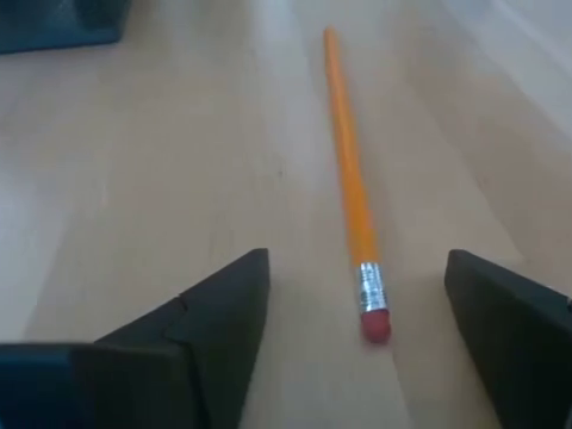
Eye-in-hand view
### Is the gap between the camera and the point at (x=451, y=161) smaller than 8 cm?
nope

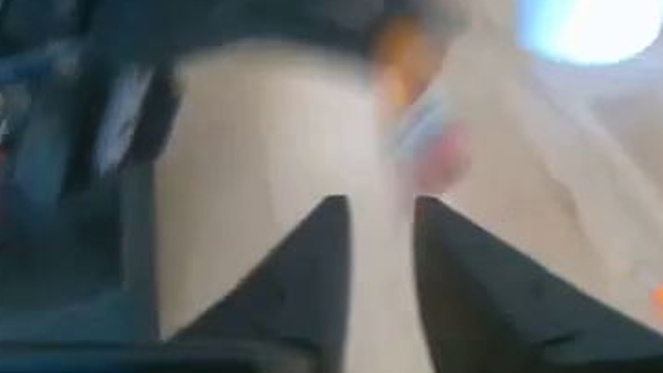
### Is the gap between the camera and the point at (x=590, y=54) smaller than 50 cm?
yep

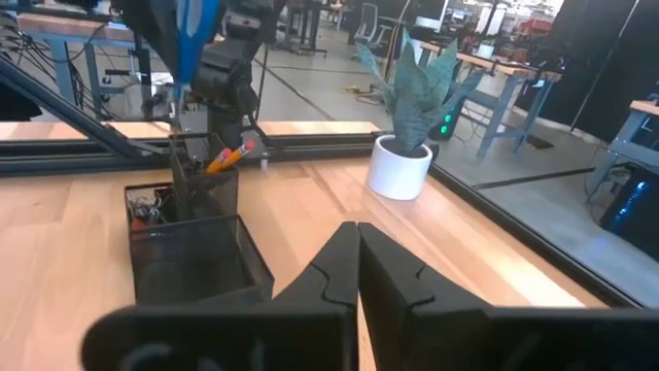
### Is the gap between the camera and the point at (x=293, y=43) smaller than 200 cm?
nope

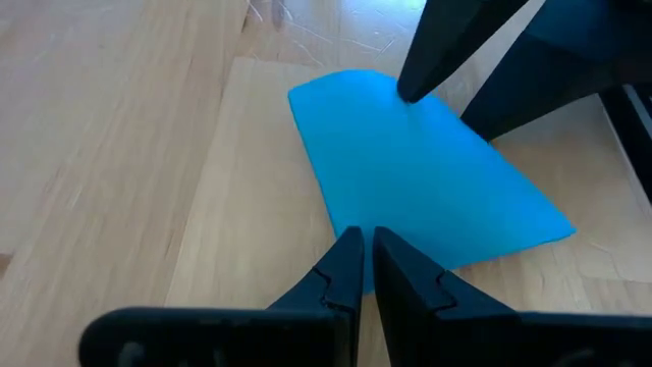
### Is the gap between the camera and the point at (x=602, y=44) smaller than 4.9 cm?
nope

